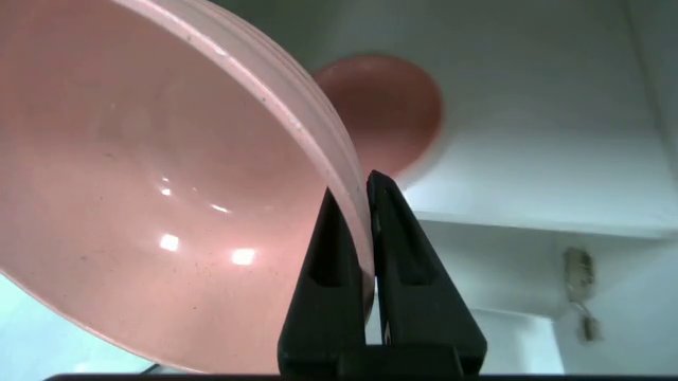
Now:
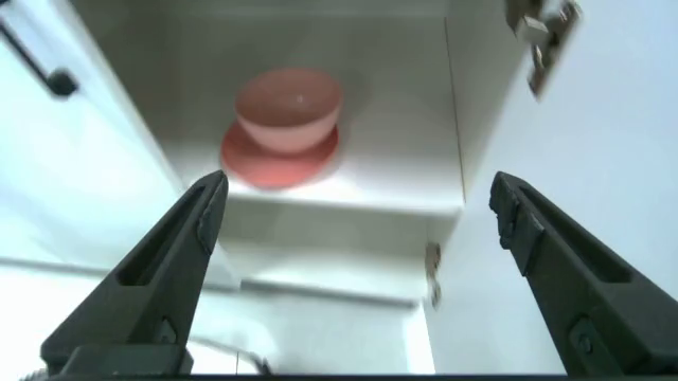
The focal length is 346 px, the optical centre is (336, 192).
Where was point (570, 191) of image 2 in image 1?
out of view
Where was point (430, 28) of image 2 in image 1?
out of view
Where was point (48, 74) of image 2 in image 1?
out of view
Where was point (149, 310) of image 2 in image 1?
on the gripper
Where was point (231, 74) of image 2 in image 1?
[271, 34]
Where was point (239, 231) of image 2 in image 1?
hidden
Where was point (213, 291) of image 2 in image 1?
hidden
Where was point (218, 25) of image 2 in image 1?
out of view
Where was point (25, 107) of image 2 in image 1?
out of view
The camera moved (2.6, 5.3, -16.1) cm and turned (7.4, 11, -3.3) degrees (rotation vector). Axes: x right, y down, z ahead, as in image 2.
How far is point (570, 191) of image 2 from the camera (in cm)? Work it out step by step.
Match in image 1: out of view, so can't triangulate
Estimated depth ≈ 21.5 cm
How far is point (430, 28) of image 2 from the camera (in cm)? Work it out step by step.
Match in image 1: out of view, so can't triangulate
Estimated depth ≈ 62.0 cm
